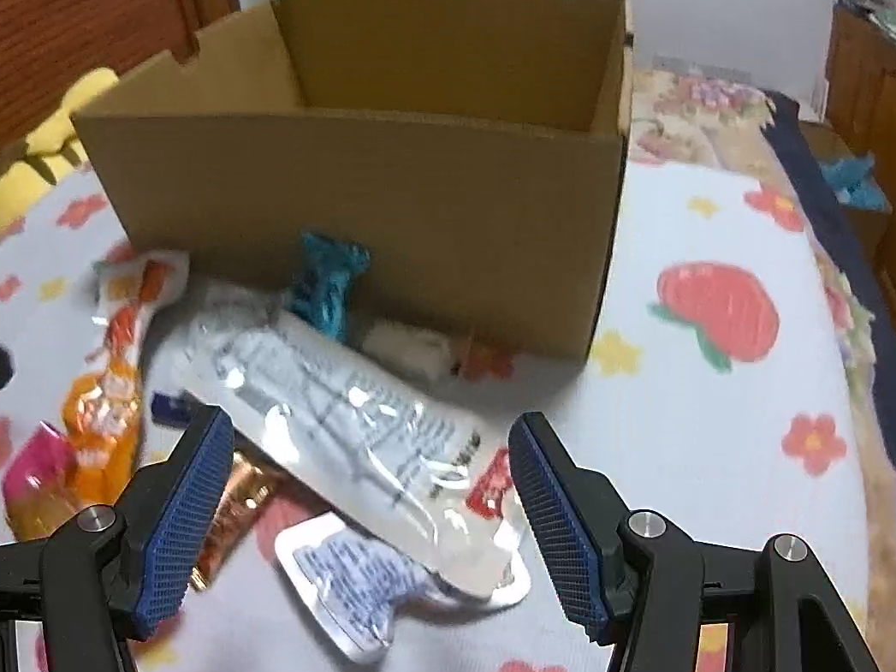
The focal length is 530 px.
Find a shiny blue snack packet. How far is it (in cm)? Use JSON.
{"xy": [334, 262], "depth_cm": 24.5}
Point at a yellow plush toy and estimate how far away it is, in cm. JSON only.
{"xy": [30, 165], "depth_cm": 65.1}
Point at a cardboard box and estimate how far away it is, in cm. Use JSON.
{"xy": [448, 130], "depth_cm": 18.0}
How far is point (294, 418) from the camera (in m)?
0.214
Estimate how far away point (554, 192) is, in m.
0.179
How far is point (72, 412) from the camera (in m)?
0.243
